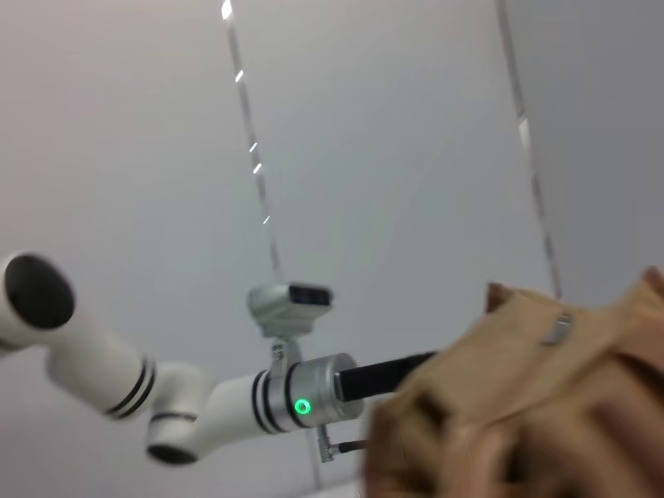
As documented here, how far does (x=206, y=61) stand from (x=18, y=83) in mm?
235

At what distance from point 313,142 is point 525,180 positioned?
12.52 inches

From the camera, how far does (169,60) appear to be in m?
0.834

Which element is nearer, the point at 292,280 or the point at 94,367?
the point at 94,367

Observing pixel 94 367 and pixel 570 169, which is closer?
pixel 94 367

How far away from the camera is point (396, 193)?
893 millimetres

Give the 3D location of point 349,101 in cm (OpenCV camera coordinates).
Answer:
(1.4, -21.0, 88.4)

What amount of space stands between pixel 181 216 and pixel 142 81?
18.2 cm

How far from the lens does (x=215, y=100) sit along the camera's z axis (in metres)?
0.843

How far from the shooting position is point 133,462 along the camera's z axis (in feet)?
2.628

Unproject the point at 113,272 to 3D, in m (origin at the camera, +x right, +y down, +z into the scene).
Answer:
(-0.288, 0.028, 0.807)

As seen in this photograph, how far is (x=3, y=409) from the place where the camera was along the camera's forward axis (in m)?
0.774

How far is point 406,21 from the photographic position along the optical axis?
903 millimetres

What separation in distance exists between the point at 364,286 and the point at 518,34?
0.416 metres

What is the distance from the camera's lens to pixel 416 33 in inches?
35.66

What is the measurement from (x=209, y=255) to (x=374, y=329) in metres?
0.248

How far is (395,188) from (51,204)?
45.3cm

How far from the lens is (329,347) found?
0.861 metres

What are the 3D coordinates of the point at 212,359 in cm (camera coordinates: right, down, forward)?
(-16.7, 14.4, 82.9)

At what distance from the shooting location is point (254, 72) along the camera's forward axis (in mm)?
857
